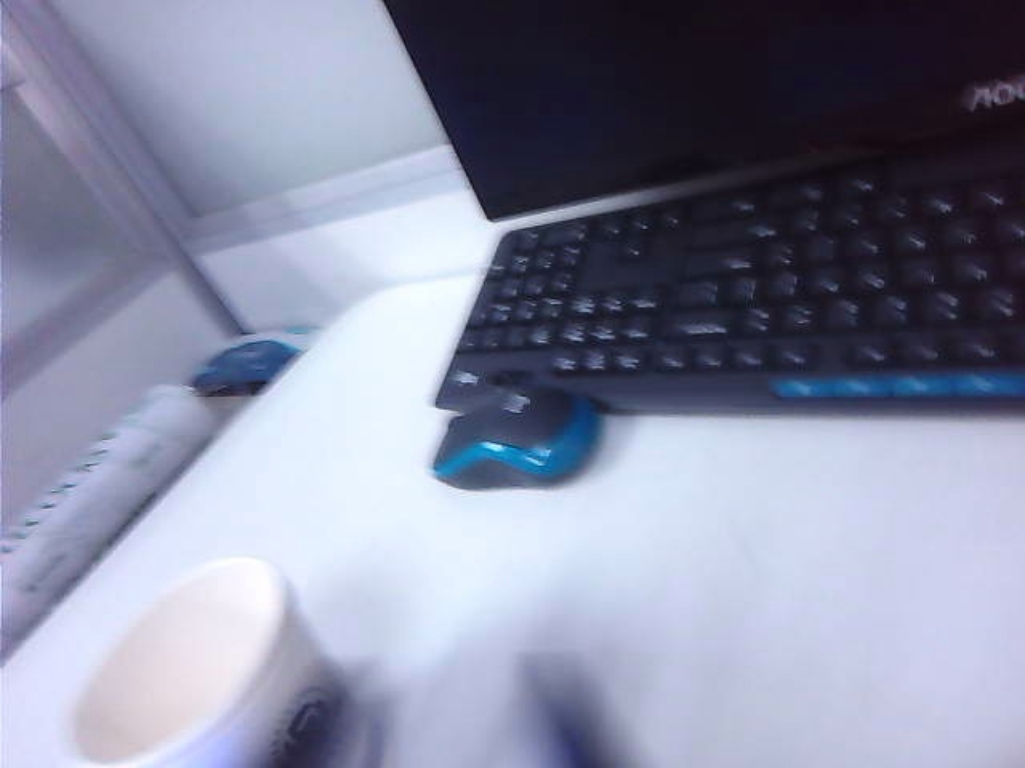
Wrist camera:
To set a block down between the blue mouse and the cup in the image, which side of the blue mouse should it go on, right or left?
Left.
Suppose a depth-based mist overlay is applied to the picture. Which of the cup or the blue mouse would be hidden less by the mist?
The cup.
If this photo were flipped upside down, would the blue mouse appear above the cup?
No.
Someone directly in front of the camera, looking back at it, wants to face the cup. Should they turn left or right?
Right.
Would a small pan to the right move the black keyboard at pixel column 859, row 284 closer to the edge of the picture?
No.
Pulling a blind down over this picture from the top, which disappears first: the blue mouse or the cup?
The blue mouse.
